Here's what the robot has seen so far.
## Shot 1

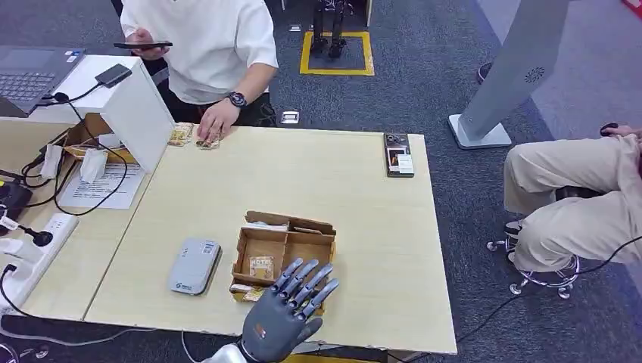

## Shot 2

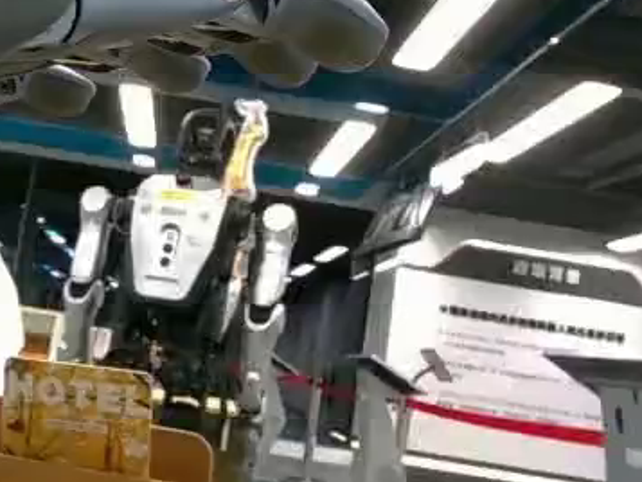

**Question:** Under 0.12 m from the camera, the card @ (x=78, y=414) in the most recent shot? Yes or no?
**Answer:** no

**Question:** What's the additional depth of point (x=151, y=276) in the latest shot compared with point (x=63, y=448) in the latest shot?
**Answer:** 1.673 m

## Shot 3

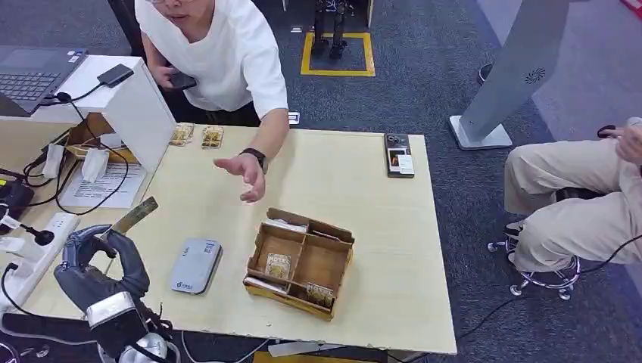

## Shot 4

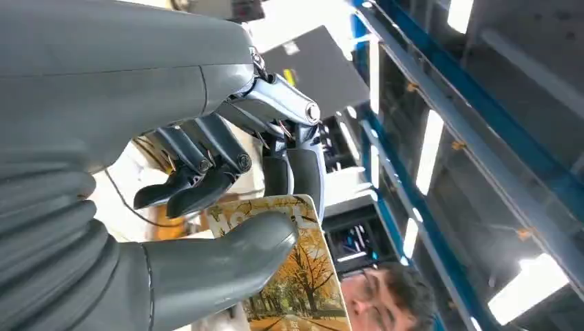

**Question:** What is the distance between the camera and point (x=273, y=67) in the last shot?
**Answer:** 0.760 m

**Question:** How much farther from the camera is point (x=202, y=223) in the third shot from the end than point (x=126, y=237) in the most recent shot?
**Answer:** 1.490 m

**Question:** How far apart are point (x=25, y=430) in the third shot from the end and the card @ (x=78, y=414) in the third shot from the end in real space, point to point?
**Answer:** 0.020 m

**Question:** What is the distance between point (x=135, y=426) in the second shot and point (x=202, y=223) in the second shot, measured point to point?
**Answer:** 1.722 m

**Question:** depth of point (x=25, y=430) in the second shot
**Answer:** 0.258 m

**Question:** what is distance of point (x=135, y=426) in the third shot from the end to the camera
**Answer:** 0.262 m

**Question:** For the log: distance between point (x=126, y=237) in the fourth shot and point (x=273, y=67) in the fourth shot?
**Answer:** 0.513 m

